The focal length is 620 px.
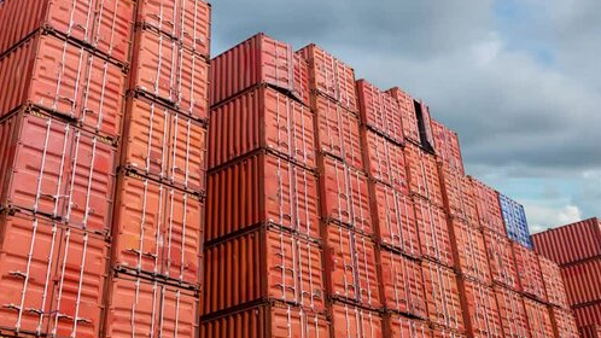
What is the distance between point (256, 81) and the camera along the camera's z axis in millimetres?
21947

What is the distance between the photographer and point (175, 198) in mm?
17424

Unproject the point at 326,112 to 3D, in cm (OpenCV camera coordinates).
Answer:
(100, -216, 2393)

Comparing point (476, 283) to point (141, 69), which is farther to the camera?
point (476, 283)

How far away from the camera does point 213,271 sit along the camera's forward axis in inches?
773

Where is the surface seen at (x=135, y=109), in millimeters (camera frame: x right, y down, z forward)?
(-4565, -1656, 17556)

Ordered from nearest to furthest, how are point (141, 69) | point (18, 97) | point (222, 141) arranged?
point (18, 97) → point (141, 69) → point (222, 141)

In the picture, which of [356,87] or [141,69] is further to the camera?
[356,87]

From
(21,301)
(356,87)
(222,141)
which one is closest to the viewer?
(21,301)

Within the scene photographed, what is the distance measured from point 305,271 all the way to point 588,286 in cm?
2827

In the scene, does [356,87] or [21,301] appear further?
[356,87]

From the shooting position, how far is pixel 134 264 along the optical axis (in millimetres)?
15695

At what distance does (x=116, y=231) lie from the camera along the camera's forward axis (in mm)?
15772

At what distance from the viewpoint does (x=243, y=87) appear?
22361 mm

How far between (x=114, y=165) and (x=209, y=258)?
4967mm

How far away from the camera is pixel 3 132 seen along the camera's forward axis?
15200 mm

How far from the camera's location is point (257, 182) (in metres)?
19.8

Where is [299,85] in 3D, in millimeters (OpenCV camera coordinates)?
(-15, -3138, 23356)

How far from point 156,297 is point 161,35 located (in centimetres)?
822

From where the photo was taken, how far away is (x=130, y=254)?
15.7 metres

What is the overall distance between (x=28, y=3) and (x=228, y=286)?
9.81m

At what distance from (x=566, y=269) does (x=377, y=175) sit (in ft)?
75.1

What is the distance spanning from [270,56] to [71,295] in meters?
11.7
